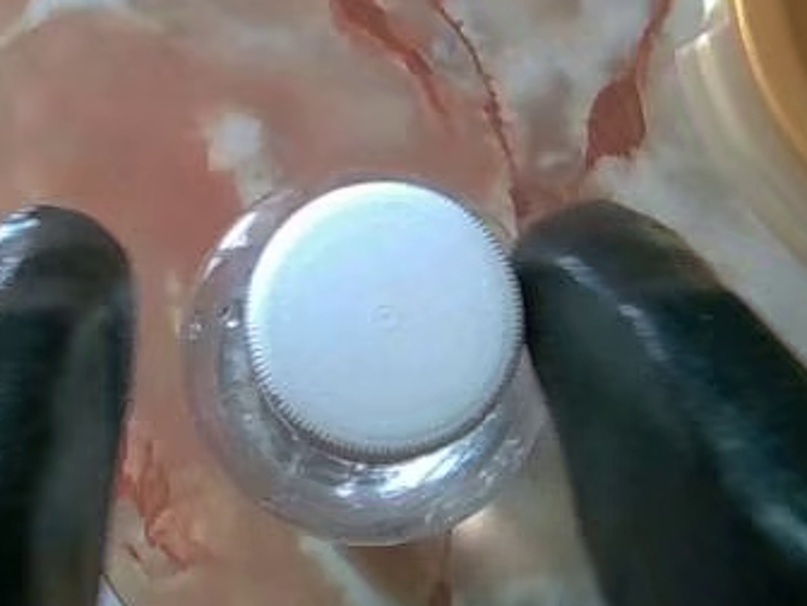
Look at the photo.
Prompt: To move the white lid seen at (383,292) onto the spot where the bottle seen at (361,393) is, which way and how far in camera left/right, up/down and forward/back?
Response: left by 0.2 centimeters / down by 0.9 centimeters / back by 0.3 centimeters

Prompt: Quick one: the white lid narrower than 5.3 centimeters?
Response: yes

